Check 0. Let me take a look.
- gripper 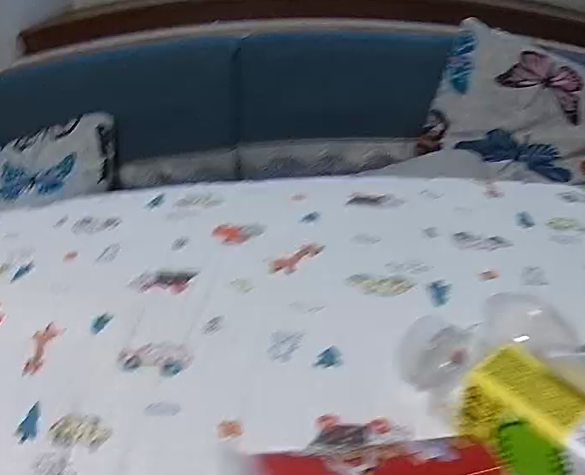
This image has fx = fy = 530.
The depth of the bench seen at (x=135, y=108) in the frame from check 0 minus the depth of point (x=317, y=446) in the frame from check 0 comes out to 97.8 centimeters.
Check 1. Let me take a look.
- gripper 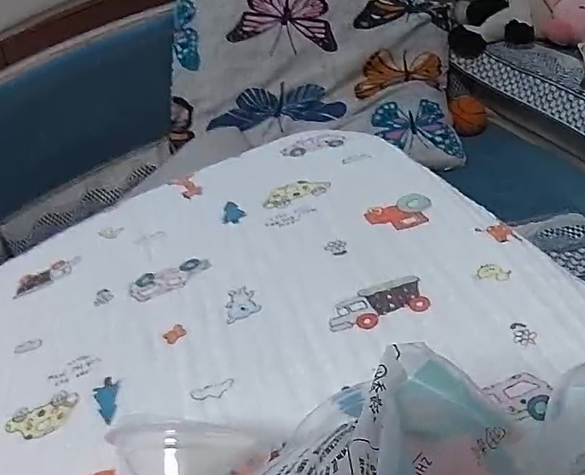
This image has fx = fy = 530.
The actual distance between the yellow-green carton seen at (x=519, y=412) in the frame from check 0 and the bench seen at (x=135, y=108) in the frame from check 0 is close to 121.7 centimeters.
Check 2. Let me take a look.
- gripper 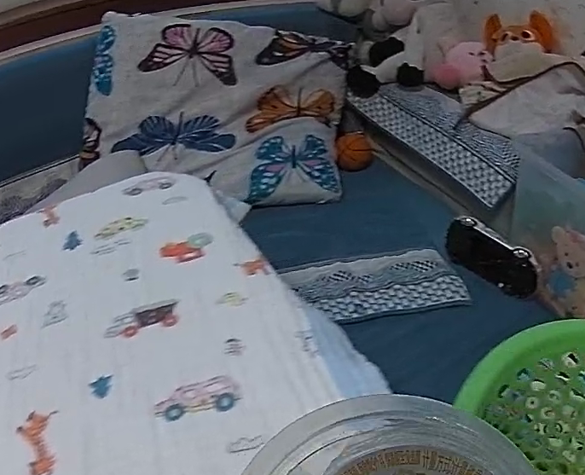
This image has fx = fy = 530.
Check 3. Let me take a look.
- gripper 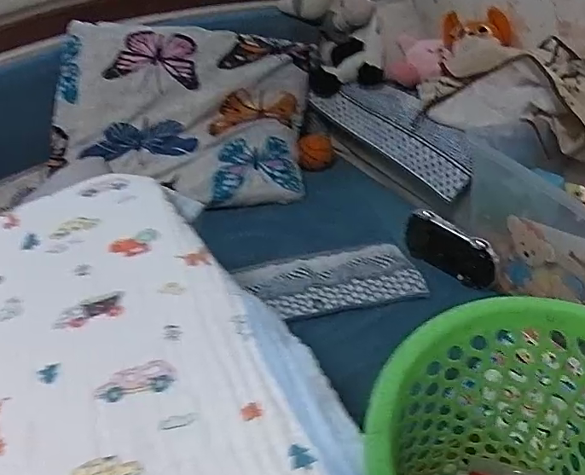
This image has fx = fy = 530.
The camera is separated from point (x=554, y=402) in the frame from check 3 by 38.3 centimeters.
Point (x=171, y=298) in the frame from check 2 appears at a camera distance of 38.3 centimeters.
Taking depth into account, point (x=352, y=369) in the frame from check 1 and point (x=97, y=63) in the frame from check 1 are 98.2 centimeters apart.
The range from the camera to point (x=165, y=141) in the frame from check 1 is 108.4 centimeters.
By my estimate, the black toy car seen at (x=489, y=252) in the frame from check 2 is 83.3 centimeters from the camera.
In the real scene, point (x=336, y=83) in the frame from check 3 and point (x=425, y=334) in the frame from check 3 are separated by 102.9 centimeters, point to point.
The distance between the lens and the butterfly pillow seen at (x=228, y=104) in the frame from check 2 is 111.8 centimeters.
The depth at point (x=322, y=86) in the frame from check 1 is 100.9 centimeters.
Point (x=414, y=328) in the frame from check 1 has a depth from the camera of 25.4 centimeters.
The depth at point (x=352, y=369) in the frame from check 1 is 24.1 centimeters.
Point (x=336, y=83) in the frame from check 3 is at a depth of 125.6 centimeters.
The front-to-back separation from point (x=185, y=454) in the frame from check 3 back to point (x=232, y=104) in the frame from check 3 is 89.9 centimeters.
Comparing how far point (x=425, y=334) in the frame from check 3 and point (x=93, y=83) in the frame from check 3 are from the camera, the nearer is point (x=425, y=334) in the frame from check 3.
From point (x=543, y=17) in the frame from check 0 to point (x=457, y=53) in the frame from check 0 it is 47.0 centimeters.
